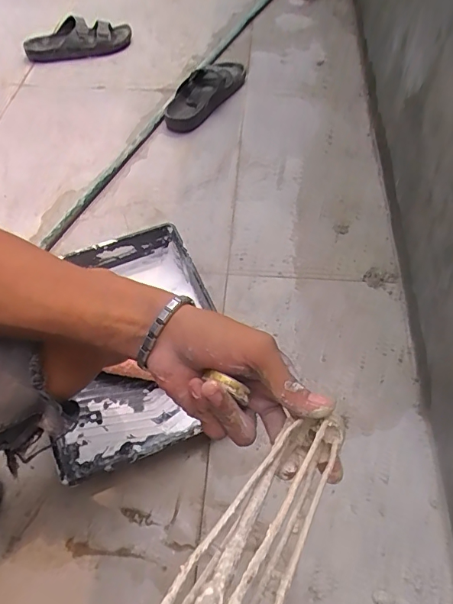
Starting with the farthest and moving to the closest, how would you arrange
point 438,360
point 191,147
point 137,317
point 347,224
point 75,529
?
point 191,147
point 347,224
point 438,360
point 75,529
point 137,317

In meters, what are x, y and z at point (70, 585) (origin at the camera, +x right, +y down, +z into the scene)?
(-0.189, 0.344, 0.526)

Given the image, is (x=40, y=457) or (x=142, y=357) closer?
(x=142, y=357)

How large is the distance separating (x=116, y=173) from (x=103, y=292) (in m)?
0.678

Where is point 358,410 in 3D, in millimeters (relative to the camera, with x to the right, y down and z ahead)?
(198, 162, 651)

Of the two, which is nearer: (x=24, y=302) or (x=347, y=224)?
(x=24, y=302)

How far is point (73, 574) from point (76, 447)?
151 mm

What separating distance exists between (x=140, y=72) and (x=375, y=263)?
0.845 m

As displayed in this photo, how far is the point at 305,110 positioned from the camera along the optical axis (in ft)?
3.385

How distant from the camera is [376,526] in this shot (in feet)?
1.814

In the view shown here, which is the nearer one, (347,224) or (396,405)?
(396,405)

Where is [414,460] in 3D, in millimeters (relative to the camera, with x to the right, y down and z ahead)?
(260, 219, 601)

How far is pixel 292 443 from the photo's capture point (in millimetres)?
293

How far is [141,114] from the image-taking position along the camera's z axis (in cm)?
107.2

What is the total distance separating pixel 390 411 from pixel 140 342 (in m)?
0.466

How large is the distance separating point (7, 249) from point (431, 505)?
1.906 feet

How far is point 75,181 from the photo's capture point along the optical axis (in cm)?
94.9

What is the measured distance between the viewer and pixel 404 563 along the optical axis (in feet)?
1.730

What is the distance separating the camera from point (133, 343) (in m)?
0.329

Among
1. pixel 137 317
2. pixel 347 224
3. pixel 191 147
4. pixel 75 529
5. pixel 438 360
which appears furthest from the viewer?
pixel 191 147

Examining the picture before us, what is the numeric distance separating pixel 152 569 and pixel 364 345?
445 millimetres

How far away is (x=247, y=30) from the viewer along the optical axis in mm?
1215

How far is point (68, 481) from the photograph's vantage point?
55.4 centimetres
